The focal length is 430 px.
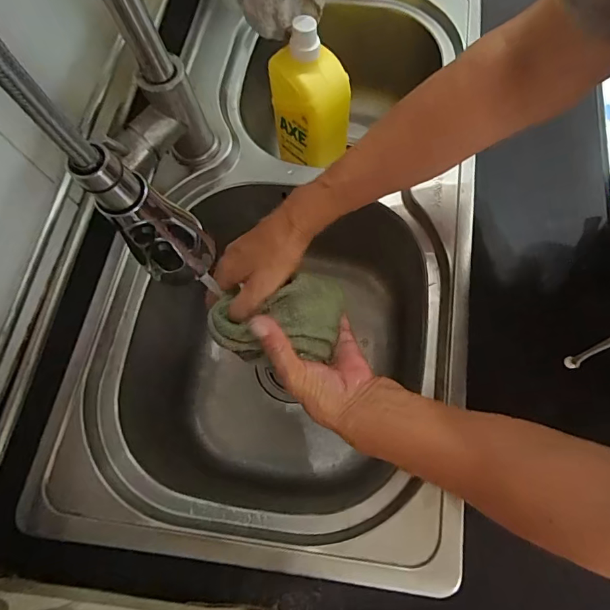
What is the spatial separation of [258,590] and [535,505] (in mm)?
226

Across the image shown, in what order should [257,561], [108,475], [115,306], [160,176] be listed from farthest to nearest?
1. [160,176]
2. [115,306]
3. [108,475]
4. [257,561]

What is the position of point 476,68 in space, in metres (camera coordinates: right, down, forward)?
(0.133, -0.183, 0.315)

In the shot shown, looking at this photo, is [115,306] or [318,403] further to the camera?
[115,306]

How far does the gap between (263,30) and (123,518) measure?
0.489m

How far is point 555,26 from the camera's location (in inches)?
10.83

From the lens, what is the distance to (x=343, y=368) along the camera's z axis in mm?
386

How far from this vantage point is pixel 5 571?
1.246ft

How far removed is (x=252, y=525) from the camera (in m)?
0.389

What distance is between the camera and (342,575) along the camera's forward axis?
13.98 inches

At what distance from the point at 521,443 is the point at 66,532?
1.212 ft

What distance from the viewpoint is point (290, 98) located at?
1.693 feet

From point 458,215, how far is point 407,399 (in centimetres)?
21.6

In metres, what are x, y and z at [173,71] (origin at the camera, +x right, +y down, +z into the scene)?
(-0.117, -0.212, 0.396)

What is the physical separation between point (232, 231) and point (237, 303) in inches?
8.71

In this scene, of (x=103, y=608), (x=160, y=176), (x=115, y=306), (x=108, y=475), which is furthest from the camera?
(x=160, y=176)

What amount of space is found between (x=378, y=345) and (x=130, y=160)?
15.22 inches

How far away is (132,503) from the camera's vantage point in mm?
394

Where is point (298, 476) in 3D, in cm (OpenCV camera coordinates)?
(-0.5, 20.9, 54.2)

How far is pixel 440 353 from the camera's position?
41.1 centimetres

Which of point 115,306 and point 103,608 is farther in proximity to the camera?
point 115,306

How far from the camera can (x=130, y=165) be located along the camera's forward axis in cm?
42.7
